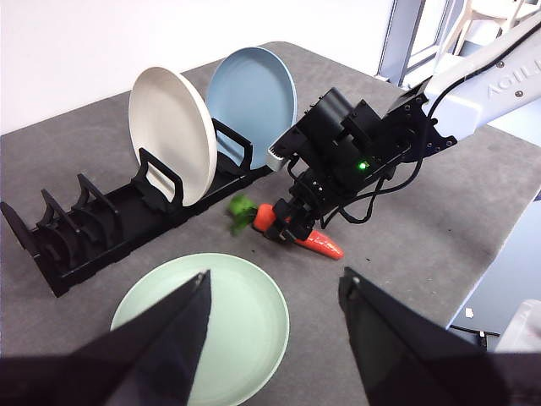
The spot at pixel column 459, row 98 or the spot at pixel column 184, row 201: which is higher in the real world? the spot at pixel column 459, row 98
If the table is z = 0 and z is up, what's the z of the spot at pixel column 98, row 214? 2.0 cm
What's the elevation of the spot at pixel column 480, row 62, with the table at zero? 30.0 cm
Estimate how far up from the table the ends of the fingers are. 32.2 cm
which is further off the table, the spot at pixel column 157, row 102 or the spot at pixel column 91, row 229 the spot at pixel column 157, row 102
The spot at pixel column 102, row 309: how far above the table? 0.0 cm
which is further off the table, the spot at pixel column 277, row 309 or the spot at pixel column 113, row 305 the spot at pixel column 277, row 309
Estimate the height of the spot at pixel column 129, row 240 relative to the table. 2.1 cm
